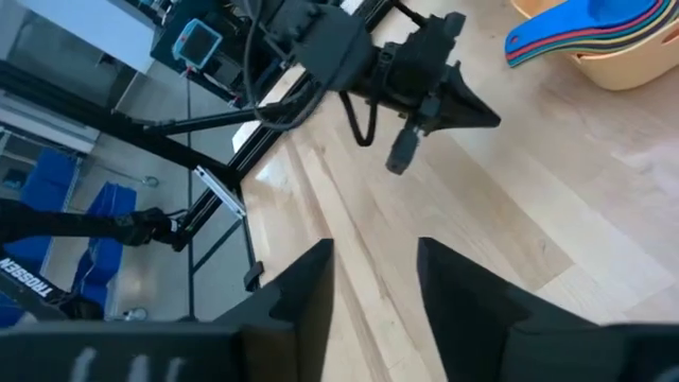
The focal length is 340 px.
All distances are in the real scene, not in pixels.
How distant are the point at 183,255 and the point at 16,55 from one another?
3891mm

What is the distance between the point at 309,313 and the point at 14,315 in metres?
3.404

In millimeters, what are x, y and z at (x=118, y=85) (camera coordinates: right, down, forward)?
(-3258, -1592, 4970)

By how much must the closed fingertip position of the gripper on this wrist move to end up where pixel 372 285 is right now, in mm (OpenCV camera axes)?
(34, 107, 356)

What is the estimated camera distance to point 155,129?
0.675 metres

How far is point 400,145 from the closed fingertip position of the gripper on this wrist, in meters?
0.248

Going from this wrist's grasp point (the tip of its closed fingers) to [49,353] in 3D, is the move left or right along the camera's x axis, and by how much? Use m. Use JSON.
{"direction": "left", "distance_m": 0.041}

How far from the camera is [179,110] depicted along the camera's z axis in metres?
3.989

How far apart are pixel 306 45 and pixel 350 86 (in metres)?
0.055

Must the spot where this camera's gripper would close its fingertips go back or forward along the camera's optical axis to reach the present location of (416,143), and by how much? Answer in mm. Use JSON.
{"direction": "forward", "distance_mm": 235}

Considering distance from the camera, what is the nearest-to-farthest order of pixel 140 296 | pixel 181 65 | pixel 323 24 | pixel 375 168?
pixel 323 24 < pixel 375 168 < pixel 181 65 < pixel 140 296

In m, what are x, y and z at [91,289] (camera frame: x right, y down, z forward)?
(-2.171, 0.831, 2.955)

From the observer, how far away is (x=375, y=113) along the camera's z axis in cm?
36.7

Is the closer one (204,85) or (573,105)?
(573,105)

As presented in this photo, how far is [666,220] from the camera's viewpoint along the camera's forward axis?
28.7cm

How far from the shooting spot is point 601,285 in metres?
0.301

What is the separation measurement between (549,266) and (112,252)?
11.911 ft

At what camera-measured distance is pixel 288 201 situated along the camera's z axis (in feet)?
2.195

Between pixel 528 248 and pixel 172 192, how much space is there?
3466 mm

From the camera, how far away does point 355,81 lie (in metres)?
0.328

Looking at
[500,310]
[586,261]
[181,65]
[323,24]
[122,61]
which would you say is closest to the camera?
[500,310]

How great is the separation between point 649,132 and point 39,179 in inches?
170.28

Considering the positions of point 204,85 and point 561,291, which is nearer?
point 561,291

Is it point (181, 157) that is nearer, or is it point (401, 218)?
point (401, 218)

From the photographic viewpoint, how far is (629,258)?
294mm

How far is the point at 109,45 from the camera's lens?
4542 millimetres

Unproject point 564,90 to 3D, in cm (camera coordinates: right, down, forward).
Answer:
(25.4, -11.7, 38.3)
